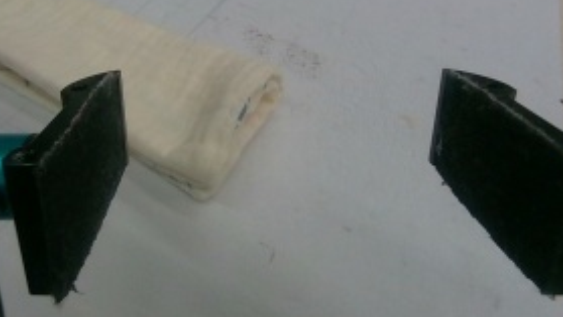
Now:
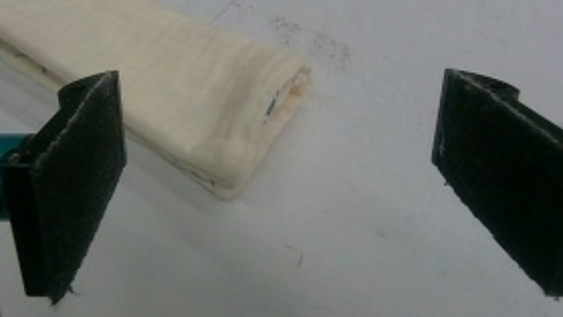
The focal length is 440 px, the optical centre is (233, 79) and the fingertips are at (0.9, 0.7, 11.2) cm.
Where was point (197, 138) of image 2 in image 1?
[173, 144]
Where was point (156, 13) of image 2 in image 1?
[135, 26]
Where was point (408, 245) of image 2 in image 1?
[373, 239]
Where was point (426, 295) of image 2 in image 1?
[390, 285]
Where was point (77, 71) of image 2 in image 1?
[60, 82]
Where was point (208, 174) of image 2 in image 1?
[185, 177]
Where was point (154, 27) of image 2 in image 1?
[133, 39]
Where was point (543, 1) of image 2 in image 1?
[502, 9]
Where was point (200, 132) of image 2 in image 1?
[177, 137]
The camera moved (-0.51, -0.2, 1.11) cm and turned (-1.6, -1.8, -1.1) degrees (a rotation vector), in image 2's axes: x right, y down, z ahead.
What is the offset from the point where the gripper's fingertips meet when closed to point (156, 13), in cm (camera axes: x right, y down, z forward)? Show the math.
Match in image 1: (135, 26)
Lens distortion: small
Without the rotation = (135, 26) rotated by (1.6, 1.8, 1.1) degrees = (150, 12)
Disparity in x = 150 - 156 = -6 px, too small to triangulate
Estimated depth: about 21.9 cm
Right of the camera = (x - centre x) * depth / focal length = (156 - 233) * 21.9 / 440 = -3.8 cm
Down from the camera = (y - centre y) * depth / focal length = (13 - 79) * 21.9 / 440 = -3.3 cm
From the fingertips = (right, down, depth) - fingertips = (-3.8, -3.3, 21.9) - (0.9, 0.7, 11.2) = (-4.7, -4.0, 10.7) cm
Would closing now pinch that exact spot? no
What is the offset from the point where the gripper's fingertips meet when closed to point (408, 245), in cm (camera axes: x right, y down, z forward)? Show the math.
Match in image 1: (373, 239)
Lens distortion: small
Without the rotation = (373, 239) rotated by (1.6, 1.8, 1.1) degrees = (384, 230)
Disparity in x = 384 - 408 = -24 px
Pixels from centre = 384 - 233 = 151 px
Depth = (focal length * move right - pixels from centre * move ahead) / disparity = (440 * (-0.51) - 151 * 1.11) / (-24) = (-224.4 - 167.61) / (-24) = -392.01 / (-24) = 16.3 cm
Right of the camera = (x - centre x) * depth / focal length = (408 - 233) * 16.3 / 440 = 6.5 cm
Down from the camera = (y - centre y) * depth / focal length = (245 - 79) * 16.3 / 440 = 6.1 cm
From the fingertips = (right, down, depth) - fingertips = (6.5, 6.1, 16.3) - (0.9, 0.7, 11.2) = (5.6, 5.4, 5.1) cm
Would closing now pinch that exact spot? no
